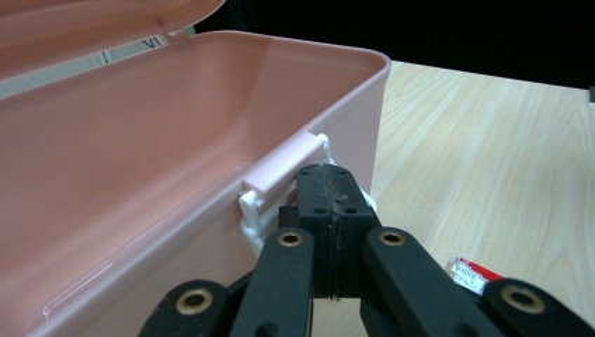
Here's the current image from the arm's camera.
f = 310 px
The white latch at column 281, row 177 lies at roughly 8 cm from the camera.
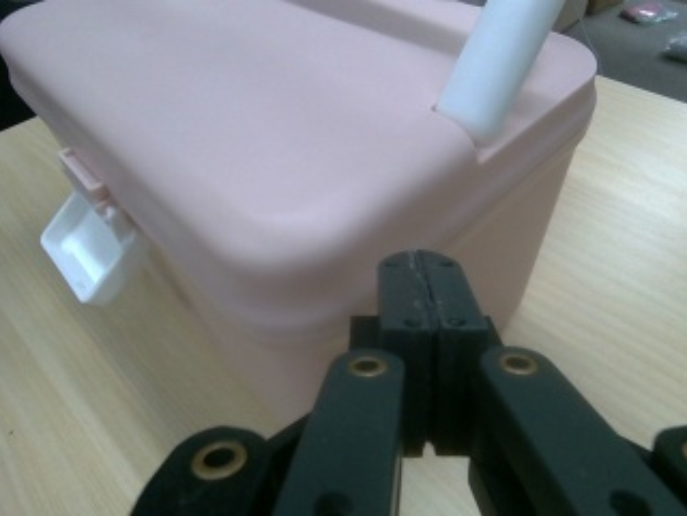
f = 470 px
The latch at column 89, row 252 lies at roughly 18 cm from the camera.
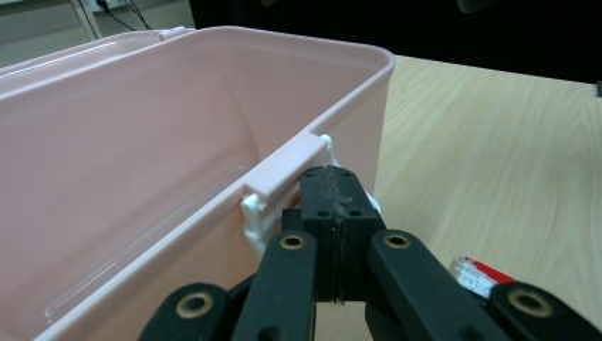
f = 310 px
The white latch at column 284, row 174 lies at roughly 8 cm from the camera.
